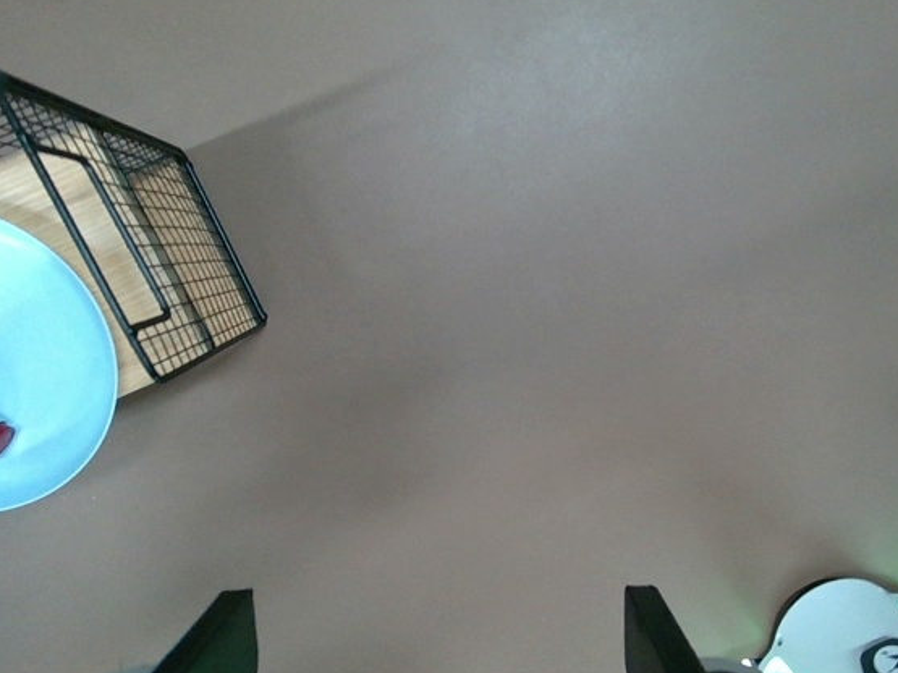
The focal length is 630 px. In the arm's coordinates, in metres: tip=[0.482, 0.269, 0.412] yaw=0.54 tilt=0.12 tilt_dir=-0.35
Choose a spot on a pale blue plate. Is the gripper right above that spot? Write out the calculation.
Pale blue plate: at (36, 347)
Where the gripper would land: (430, 342)
Gap right in the picture ≈ -0.241 m
Gap up in the picture ≈ 0.032 m
Picture right, in the arm's axes = (cos(yaw), sin(yaw)) = (cos(0.54), sin(0.54)) = (0.858, 0.514)
Picture up, in the arm's axes = (-sin(yaw), cos(yaw)) = (-0.514, 0.858)
Move = gap right × picture right + gap up × picture up = -0.241 × (0.858, 0.514) + 0.032 × (-0.514, 0.858) = (-0.223, -0.096) m
Target = tip + move = (0.482, 0.269) + (-0.223, -0.096) = (0.259, 0.173) m
Distance to move = √((-0.223)² + (-0.096)²) = 0.243 m
Lined up (within 0.02 m)? 0.243 ≥ 0.02, so no
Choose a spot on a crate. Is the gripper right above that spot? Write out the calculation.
Crate: at (115, 198)
Where the gripper would land: (430, 342)
Gap right in the picture ≈ -0.184 m
Gap up in the picture ≈ 0.119 m
Picture right, in the arm's axes = (cos(yaw), sin(yaw)) = (cos(0.54), sin(0.54)) = (0.858, 0.514)
Picture up, in the arm's axes = (-sin(yaw), cos(yaw)) = (-0.514, 0.858)
Move = gap right × picture right + gap up × picture up = -0.184 × (0.858, 0.514) + 0.119 × (-0.514, 0.858) = (-0.219, 0.008) m
Target = tip + move = (0.482, 0.269) + (-0.219, 0.008) = (0.263, 0.277) m
Distance to move = √((-0.219)² + 0.008²) = 0.219 m
Lined up (within 0.02 m)? 0.219 ≥ 0.02, so no
